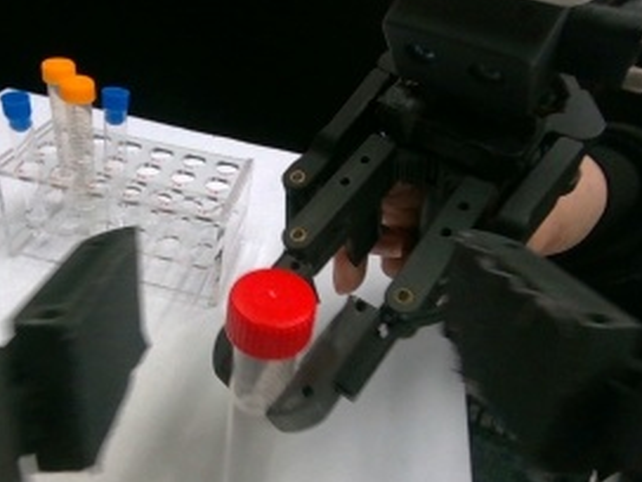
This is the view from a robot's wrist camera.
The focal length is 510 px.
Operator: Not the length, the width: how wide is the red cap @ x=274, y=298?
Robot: Best guess: 2.0 cm.
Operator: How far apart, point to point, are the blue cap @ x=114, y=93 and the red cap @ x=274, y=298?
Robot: About 24.4 cm apart.
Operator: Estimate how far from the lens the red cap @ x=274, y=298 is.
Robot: Close to 12.2 cm.
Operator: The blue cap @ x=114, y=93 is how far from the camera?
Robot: That's 32.1 cm.
